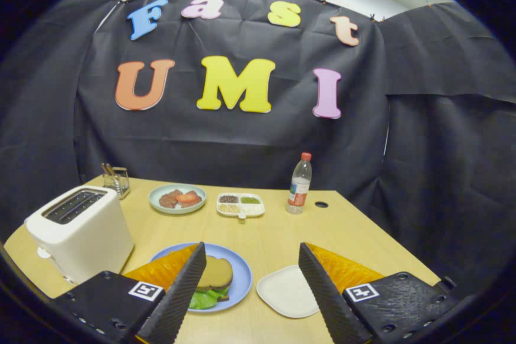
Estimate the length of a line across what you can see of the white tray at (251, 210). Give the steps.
Physical span ~ 16.1 cm
Edge pixels: (216, 204), (264, 206)
Span in the image = sqrt((264 - 216)**2 + (206 - 204)**2) = 48 px
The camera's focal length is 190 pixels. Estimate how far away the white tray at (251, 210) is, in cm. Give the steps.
Distance from the camera = focal length * physical span / span in the image = 190 * 16.1 / 48 = 63.7 cm
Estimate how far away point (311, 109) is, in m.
0.914
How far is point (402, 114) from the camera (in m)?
0.819
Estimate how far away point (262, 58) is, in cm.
81.9
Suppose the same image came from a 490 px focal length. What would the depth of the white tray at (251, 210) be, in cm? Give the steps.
Distance from the camera = focal length * physical span / span in the image = 490 * 16.1 / 48 = 164.4 cm
